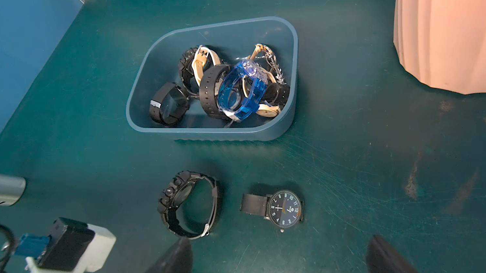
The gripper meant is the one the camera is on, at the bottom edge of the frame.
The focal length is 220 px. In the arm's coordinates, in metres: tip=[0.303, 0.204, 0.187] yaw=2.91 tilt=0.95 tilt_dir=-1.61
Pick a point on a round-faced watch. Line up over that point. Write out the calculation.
Round-faced watch: at (279, 207)
Where the gripper would land: (312, 250)
Error right in the image ≈ -0.033 m
Error up in the image ≈ 0.041 m
Image right, in the arm's axes = (cos(yaw), sin(yaw)) = (cos(2.91), sin(2.91)) = (-0.973, 0.230)
Image up, in the arm's axes = (-sin(yaw), cos(yaw)) = (-0.230, -0.973)
Move = error right × image right + error up × image up = -0.033 × (-0.973, 0.230) + 0.041 × (-0.230, -0.973) = (0.023, -0.047) m
Target = tip + move = (0.303, 0.204) + (0.023, -0.047) = (0.326, 0.157) m
Distance to move = √(0.023² + (-0.047)²) = 0.052 m
Lined up already (within 0.02 m)? 0.052 ≥ 0.02, so no
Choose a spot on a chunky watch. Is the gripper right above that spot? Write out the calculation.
Chunky watch: at (179, 189)
Where the gripper would land: (312, 250)
Error right in the image ≈ -0.153 m
Error up in the image ≈ 0.061 m
Image right, in the arm's axes = (cos(yaw), sin(yaw)) = (cos(2.91), sin(2.91)) = (-0.973, 0.230)
Image up, in the arm's axes = (-sin(yaw), cos(yaw)) = (-0.230, -0.973)
Move = error right × image right + error up × image up = -0.153 × (-0.973, 0.230) + 0.061 × (-0.230, -0.973) = (0.135, -0.095) m
Target = tip + move = (0.303, 0.204) + (0.135, -0.095) = (0.438, 0.109) m
Distance to move = √(0.135² + (-0.095)²) = 0.165 m
Lined up (within 0.02 m)? 0.165 ≥ 0.02, so no
